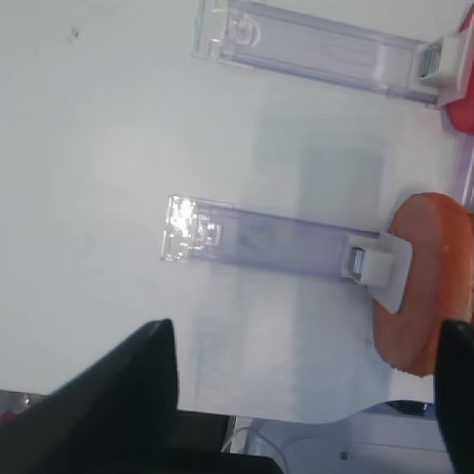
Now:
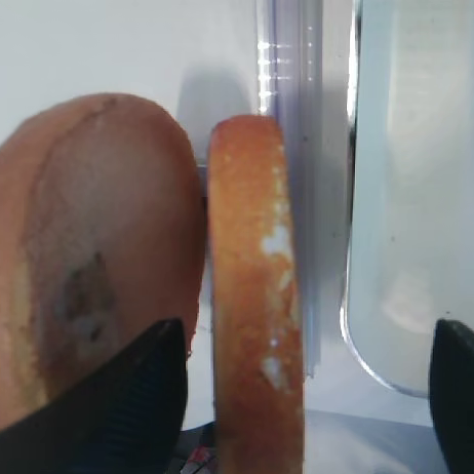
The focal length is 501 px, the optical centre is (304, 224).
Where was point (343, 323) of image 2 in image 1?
hidden
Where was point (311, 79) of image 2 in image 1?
[470, 197]
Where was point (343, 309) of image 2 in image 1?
hidden
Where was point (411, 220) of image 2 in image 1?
out of view
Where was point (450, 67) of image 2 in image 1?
out of view
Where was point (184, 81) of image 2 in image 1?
[402, 188]
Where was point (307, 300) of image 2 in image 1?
hidden
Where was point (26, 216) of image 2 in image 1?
out of view
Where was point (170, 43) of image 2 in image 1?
[400, 167]
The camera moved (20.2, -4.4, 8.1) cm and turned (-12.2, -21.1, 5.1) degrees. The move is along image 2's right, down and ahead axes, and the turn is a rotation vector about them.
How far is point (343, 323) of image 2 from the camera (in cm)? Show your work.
In image 1: hidden, so can't triangulate
Depth by eye ≈ 19.7 cm
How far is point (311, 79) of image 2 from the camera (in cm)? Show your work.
In image 1: (470, 197)
Lens distortion: small
Without the rotation = (470, 197) rotated by (12.2, 21.1, -5.1) degrees = (721, 37)
Shift in x = 721 - 311 = 410 px
Pixels from centre = 721 - 304 = 417 px
Depth = (focal length × move right - pixels from centre × move ahead) / shift = (501 × 20.2 - 417 × 8.1) / 410 = (10120.2 - 3377.7) / 410 = 6742.5 / 410 = 16.4 cm
